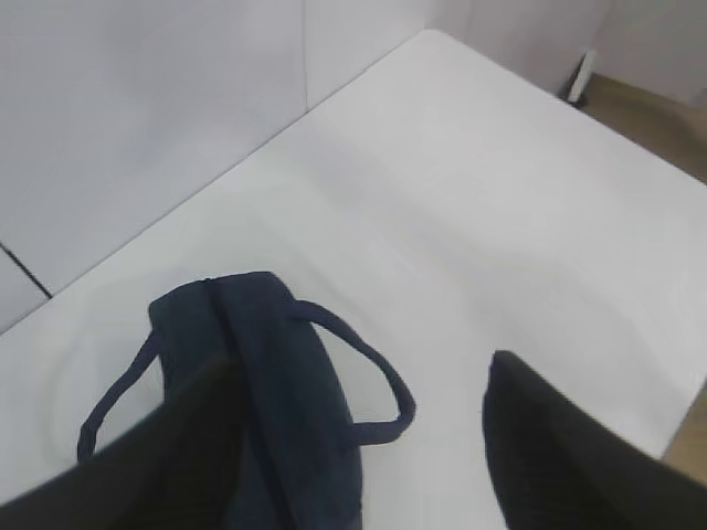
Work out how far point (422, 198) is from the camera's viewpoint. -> 71.8 centimetres
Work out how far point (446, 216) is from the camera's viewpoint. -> 70.2 centimetres
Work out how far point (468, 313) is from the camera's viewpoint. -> 62.9 centimetres
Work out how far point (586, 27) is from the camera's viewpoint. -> 151.6 centimetres
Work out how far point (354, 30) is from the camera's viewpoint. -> 75.6 centimetres
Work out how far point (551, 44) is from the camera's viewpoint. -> 139.2 centimetres
